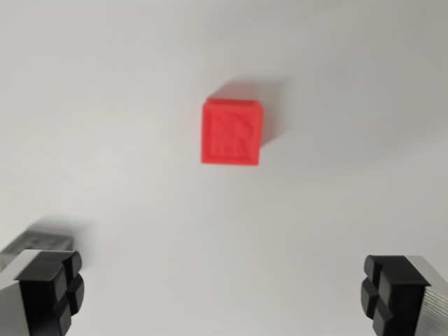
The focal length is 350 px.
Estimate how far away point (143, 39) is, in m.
0.345
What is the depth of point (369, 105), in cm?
36.2
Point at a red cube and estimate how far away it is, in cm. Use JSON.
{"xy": [232, 122], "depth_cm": 31.7}
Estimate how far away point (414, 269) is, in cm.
9.7
